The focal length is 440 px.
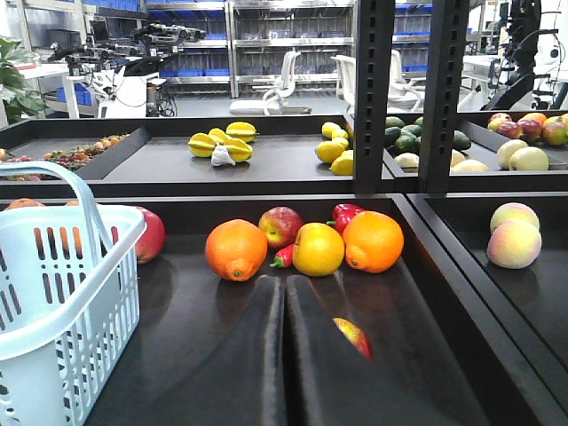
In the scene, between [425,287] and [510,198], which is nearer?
[425,287]

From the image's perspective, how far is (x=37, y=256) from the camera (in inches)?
22.38

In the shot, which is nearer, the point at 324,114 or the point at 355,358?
the point at 355,358

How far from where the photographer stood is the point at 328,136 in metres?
1.502

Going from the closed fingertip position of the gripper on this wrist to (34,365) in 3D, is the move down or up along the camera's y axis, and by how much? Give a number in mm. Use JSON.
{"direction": "down", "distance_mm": 97}

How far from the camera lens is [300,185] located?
0.924 m

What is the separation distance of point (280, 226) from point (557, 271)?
1.429ft

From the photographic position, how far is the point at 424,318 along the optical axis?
589 mm

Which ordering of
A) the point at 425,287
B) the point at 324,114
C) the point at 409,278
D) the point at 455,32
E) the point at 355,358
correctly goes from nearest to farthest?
the point at 355,358
the point at 425,287
the point at 409,278
the point at 455,32
the point at 324,114

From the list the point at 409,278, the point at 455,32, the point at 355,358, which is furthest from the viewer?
the point at 455,32

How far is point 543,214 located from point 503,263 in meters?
0.198

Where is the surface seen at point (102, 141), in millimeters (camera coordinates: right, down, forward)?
(-589, -195, 1452)

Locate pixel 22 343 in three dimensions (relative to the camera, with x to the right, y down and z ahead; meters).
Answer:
(-0.188, 0.104, 0.322)

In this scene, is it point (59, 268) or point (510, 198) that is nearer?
point (59, 268)

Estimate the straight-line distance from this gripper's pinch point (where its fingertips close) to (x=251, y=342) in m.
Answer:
0.039

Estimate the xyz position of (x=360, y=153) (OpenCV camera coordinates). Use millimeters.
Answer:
(148, -88, 827)

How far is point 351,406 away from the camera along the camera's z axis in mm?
62

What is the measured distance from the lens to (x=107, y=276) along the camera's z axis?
0.429 metres

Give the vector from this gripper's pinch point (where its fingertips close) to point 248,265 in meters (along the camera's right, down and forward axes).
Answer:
(-0.051, 0.067, 0.535)

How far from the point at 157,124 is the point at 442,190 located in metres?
1.101

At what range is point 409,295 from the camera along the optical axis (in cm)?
64.2

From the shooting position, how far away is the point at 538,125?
1413mm

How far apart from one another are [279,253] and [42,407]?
41.1cm

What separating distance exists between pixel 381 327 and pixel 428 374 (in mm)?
92

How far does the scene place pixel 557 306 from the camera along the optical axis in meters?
0.596

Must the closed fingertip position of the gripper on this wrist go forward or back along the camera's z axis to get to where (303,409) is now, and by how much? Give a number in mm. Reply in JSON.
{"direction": "back", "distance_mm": 52}

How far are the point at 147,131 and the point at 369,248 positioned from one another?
1.166 meters
